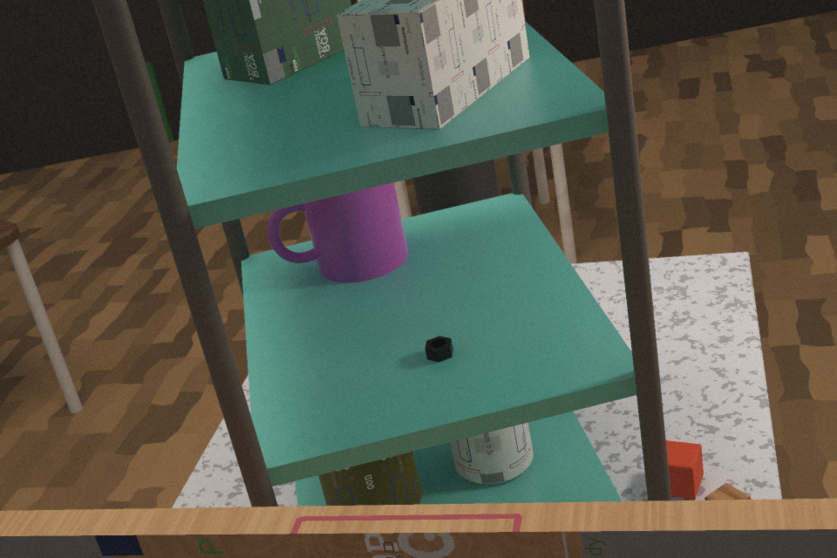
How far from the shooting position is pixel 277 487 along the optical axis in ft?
3.604

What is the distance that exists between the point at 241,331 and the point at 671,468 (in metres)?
1.877

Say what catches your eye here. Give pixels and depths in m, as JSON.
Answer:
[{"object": "cube", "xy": [684, 468], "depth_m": 0.962}, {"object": "nut", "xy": [438, 349], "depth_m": 0.839}]

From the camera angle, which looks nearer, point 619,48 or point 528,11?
point 619,48

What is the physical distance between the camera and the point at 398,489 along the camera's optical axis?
3.188 feet

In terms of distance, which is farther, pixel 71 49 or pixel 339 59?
pixel 71 49

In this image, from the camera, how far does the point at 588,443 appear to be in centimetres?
104.7

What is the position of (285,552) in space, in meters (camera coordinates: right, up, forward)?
(-0.064, -0.132, 0.541)

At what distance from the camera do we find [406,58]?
695 mm

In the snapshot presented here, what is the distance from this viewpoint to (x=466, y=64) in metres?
0.729

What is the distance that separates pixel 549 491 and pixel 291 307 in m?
0.282

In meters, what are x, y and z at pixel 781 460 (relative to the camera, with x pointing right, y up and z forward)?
(0.633, -0.317, 1.951)

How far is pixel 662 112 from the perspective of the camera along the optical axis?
3.506 m

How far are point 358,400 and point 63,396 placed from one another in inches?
77.22

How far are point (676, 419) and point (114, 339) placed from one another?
6.578ft

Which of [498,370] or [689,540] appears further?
[498,370]

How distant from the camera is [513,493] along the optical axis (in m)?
1.003

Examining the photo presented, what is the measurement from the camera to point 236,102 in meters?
0.841
